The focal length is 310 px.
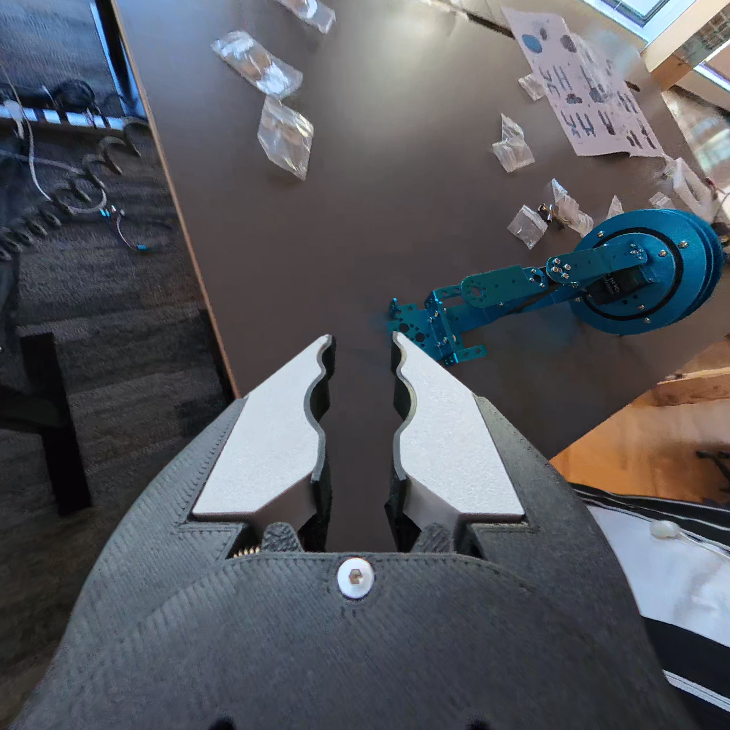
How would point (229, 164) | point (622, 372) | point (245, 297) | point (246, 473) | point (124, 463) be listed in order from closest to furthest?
point (246, 473)
point (245, 297)
point (229, 164)
point (622, 372)
point (124, 463)

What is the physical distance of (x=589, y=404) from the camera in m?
0.330

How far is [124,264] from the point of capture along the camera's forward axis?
112.4cm

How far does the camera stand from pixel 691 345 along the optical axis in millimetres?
480

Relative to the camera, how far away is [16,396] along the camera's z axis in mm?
755

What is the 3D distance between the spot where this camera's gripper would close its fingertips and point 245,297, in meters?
0.098

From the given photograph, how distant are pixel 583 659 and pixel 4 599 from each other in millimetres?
1352

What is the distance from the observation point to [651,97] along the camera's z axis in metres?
0.760

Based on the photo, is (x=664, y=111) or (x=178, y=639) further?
(x=664, y=111)

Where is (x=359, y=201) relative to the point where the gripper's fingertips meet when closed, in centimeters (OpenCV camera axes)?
(-0.4, -12.9, 11.6)

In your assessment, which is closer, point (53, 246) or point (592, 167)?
point (592, 167)

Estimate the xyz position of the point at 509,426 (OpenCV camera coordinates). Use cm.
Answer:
(4.0, 1.7, 8.4)

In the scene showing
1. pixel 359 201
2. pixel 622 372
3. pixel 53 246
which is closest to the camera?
pixel 359 201

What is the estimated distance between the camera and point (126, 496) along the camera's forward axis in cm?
95.2

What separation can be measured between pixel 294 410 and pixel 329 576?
0.048 meters

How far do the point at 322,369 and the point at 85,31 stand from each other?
2.124 metres

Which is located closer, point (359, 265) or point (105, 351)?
point (359, 265)

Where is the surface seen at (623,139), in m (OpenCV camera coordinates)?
(0.492, -0.429, 0.583)

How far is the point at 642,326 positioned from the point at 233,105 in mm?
422

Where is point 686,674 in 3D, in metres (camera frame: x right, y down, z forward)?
(0.187, 0.181, 0.179)

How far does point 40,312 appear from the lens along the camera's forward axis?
987mm

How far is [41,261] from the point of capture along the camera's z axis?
40.29 inches

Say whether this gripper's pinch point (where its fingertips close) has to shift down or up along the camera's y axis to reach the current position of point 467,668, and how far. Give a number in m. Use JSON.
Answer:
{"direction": "down", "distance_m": 0.055}

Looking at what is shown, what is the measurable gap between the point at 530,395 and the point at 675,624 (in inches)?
6.91

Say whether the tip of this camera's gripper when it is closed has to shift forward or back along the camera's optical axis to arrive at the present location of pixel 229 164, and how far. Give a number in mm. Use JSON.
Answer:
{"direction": "forward", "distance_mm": 71}

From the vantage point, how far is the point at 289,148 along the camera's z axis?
0.245 metres

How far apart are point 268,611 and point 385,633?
0.70 inches
